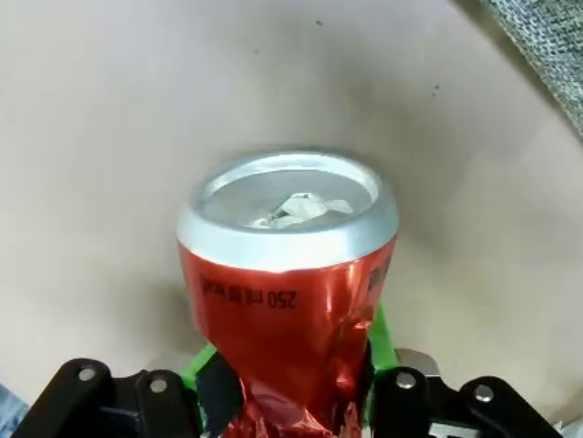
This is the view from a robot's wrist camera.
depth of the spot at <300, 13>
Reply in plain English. That's 5 inches.
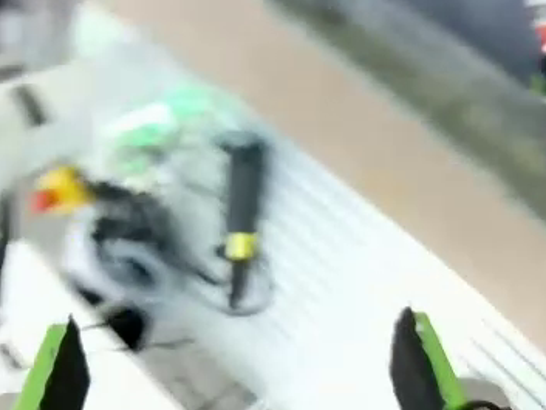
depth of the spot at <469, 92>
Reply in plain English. That's 14 inches.
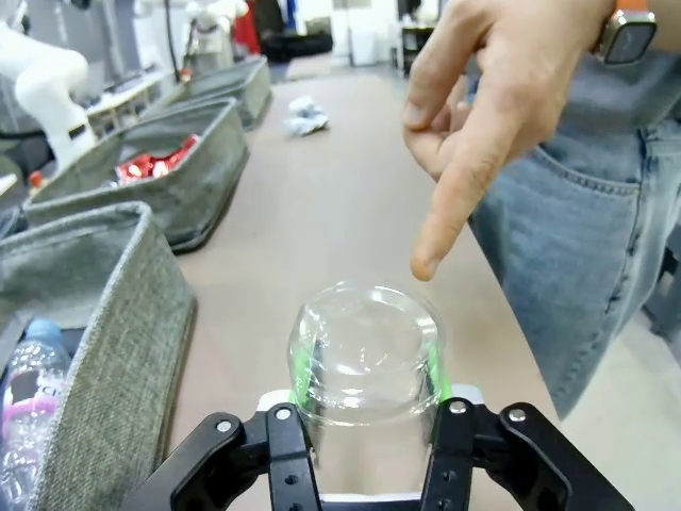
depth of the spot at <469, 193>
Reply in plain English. That's 6 inches.
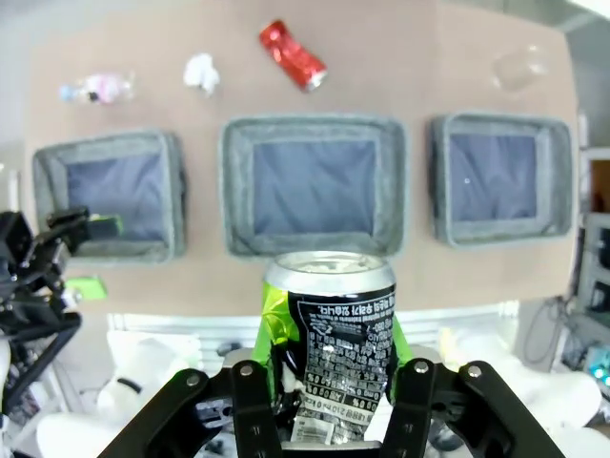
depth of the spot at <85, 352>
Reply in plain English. That's 63 inches.
